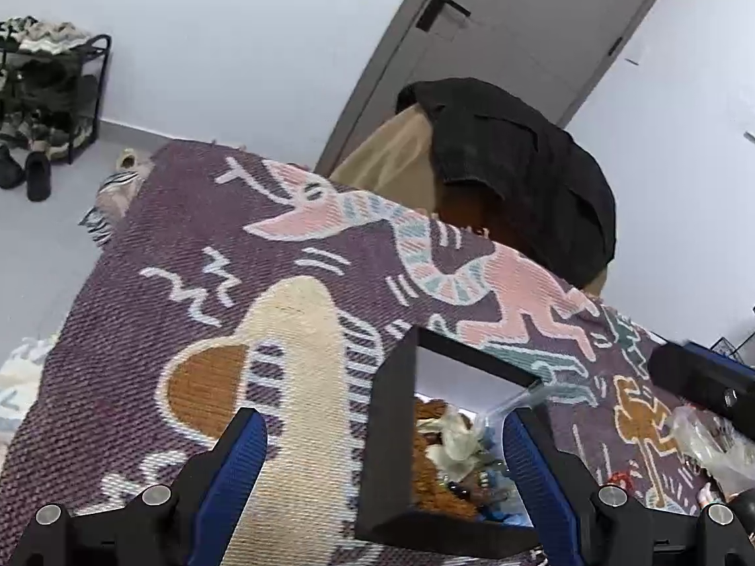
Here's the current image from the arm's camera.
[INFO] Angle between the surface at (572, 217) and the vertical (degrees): 39
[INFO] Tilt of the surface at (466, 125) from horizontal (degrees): 31
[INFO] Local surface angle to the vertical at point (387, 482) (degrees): 1
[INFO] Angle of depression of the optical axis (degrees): 36
